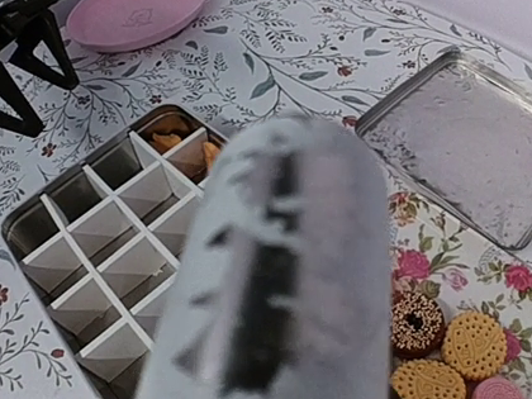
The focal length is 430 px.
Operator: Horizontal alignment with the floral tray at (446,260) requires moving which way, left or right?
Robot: With the gripper as reference, the floral tray at (446,260) sits to the right.
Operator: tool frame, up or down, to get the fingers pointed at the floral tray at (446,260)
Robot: To aim directly at the floral tray at (446,260), the end effector must shift, in its own frame, down.
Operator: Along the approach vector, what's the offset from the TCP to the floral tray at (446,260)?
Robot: Only counting the approach direction, the floral tray at (446,260) is forward of the fingertip plane by 169 mm.
